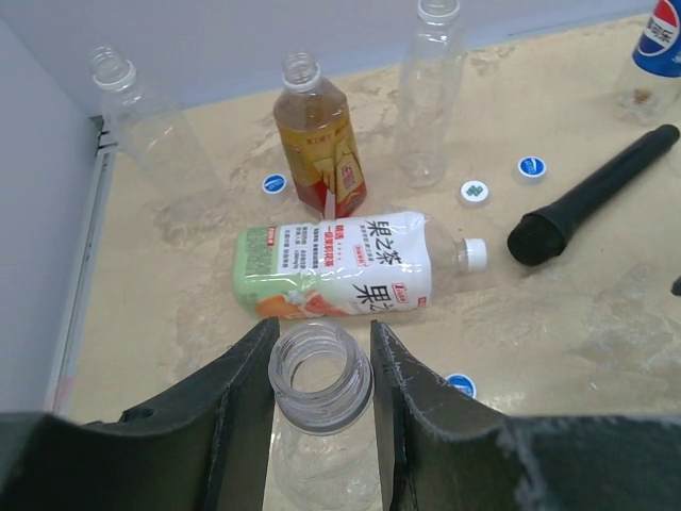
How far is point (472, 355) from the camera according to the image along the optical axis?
37.4cm

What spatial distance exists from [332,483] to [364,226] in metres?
0.21

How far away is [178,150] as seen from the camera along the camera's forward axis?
0.38 meters

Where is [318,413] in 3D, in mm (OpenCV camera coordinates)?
(-8, 45, 120)

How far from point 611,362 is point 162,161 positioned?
0.44m

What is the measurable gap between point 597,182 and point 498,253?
0.12m

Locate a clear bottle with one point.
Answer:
[320, 427]

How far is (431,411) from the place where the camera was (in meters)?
0.07

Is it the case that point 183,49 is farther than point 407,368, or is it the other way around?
point 183,49

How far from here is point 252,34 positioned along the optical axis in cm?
55.3

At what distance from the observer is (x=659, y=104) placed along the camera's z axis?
1.487 ft

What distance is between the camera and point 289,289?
1.152 ft

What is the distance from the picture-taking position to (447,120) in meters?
0.40

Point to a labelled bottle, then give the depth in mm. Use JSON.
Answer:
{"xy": [341, 266], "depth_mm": 349}

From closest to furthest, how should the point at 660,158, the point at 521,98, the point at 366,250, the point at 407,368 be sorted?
the point at 407,368
the point at 366,250
the point at 660,158
the point at 521,98

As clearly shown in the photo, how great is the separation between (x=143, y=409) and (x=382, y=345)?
6.2 centimetres

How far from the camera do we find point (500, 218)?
0.44 metres

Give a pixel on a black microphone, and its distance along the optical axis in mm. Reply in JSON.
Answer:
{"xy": [591, 196], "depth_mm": 399}

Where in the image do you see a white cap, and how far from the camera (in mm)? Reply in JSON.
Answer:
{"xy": [475, 252], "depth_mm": 365}

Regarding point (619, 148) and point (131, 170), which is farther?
point (131, 170)

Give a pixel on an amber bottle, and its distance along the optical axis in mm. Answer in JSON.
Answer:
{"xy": [319, 145], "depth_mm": 359}

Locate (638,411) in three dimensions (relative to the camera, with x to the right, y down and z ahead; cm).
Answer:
(23.8, 12.4, 33.5)

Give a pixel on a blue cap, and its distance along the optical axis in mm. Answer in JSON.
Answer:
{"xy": [275, 183], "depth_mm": 485}
